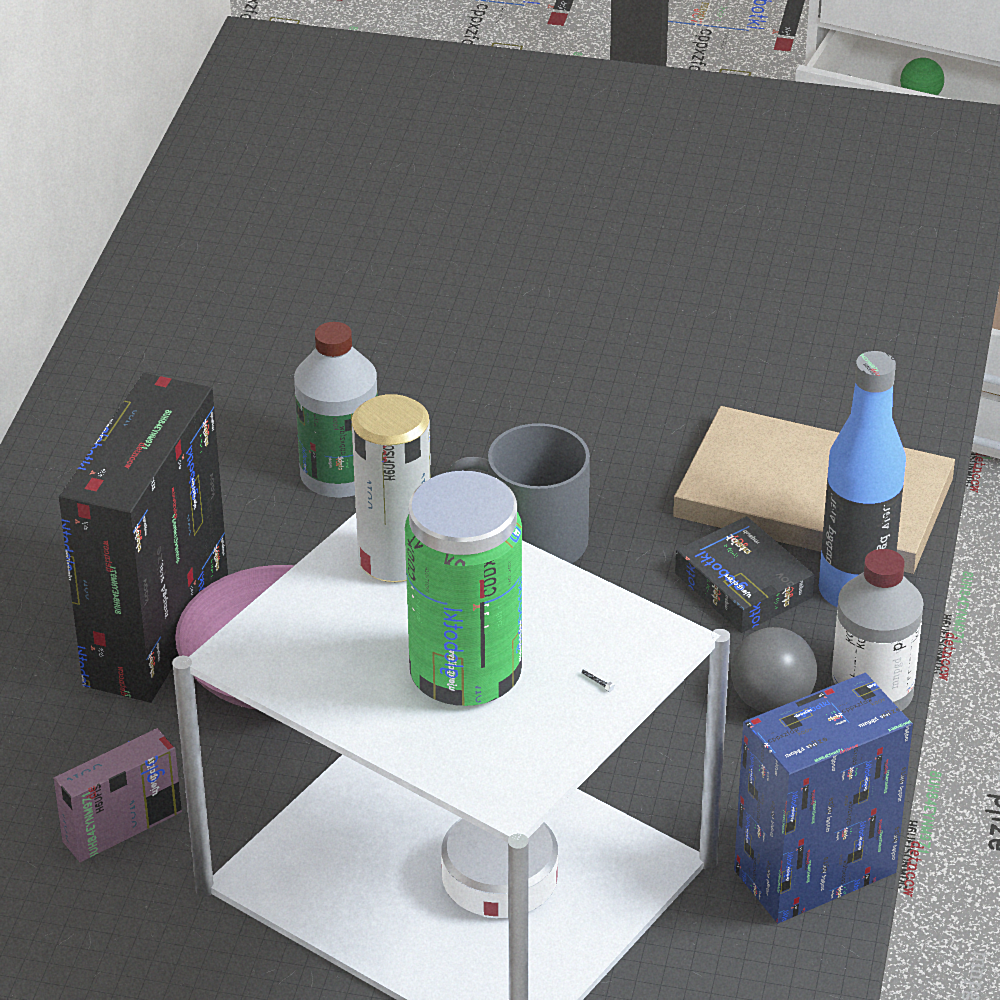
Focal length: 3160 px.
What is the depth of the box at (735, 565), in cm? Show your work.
True span ≈ 9.2 cm
Edges: (704, 537), (785, 610)
Apparent span = √((785 - 704)² + (610 - 537)²) = 109 px
Distance from the camera = focal length · true span / apparent span = 3160 · 9.2 / 109 = 266.7 cm
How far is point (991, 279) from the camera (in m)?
2.88
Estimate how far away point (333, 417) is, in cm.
259.8
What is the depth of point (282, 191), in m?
2.99
